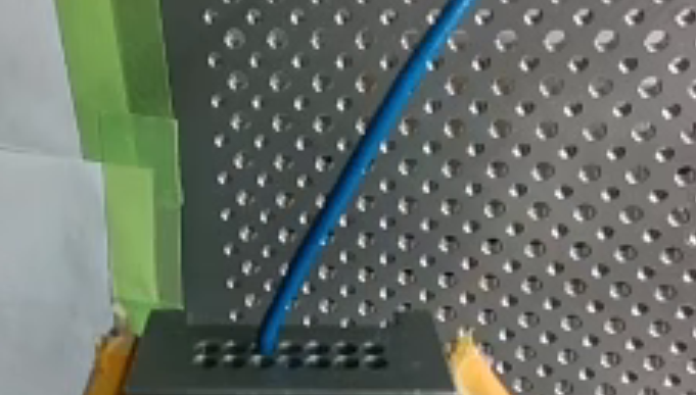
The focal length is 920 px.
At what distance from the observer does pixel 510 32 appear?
1.338ft

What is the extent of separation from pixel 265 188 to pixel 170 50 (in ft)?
0.263

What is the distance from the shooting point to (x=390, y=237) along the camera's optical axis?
1.489 ft

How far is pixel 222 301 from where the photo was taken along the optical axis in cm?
48.4

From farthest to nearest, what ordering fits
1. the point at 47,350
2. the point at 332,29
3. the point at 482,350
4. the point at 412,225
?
the point at 47,350 > the point at 482,350 > the point at 412,225 > the point at 332,29

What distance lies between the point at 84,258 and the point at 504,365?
0.229m

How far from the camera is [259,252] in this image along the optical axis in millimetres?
468

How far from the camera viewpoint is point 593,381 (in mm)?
475

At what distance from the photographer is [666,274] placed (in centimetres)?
44.4

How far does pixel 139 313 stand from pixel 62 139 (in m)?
0.105

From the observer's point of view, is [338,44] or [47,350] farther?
[47,350]

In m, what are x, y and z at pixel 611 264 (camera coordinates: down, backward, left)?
(0.032, -0.446, -0.124)

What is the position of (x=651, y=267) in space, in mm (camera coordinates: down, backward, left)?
(33, -443, -141)

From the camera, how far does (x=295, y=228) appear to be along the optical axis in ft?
1.505

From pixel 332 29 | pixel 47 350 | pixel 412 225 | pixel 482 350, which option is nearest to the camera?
pixel 332 29

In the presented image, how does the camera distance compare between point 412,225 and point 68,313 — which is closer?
point 412,225

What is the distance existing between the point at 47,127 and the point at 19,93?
2.1 cm

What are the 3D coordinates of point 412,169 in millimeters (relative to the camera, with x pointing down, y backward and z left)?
(-13, -439, -30)

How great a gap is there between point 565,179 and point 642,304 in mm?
79

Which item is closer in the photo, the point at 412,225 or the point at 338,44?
the point at 338,44

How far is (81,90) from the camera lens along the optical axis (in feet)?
1.447

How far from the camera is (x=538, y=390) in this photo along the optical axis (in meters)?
0.482

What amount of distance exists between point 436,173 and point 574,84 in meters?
0.072
